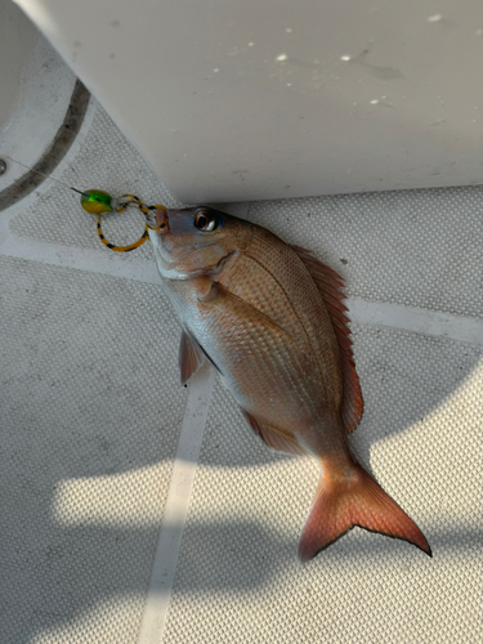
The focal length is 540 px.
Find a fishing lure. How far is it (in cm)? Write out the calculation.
Position in the image: (119, 206)
Edge pixels: (81, 197), (157, 229)
Size in pixels = sqrt((157 - 81)^2 + (229 - 197)^2) = 82 px
Physical size ≈ 6.3 cm
Depth = focal length * physical size / size in pixels = 540 * 6.3 / 82 = 41.5 cm
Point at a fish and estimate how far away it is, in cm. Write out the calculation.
Position in the image: (278, 358)
Edge pixels: (191, 209), (428, 554)
Size in pixels = sqrt((428 - 191)^2 + (554 - 209)^2) = 419 px
Physical size ≈ 28.8 cm
Depth = focal length * physical size / size in pixels = 540 * 28.8 / 419 = 37.1 cm
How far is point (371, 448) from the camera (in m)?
0.394
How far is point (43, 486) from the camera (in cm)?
40.6
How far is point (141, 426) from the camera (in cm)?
40.9
